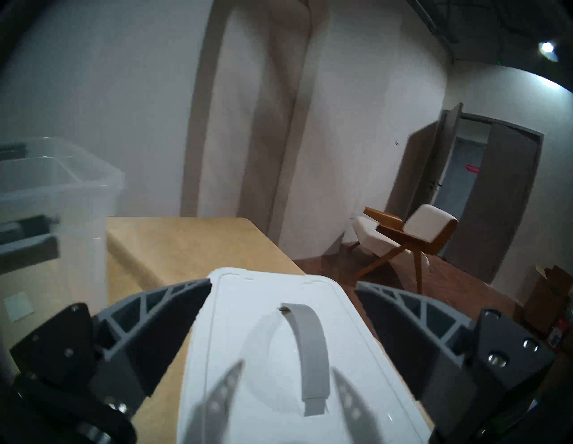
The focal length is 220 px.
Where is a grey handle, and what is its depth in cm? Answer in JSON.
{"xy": [310, 350], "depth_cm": 18.1}
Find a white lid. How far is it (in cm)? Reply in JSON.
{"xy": [272, 365], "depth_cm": 19.7}
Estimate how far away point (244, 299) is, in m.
0.275
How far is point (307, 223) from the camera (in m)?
1.932
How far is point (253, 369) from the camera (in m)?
0.189
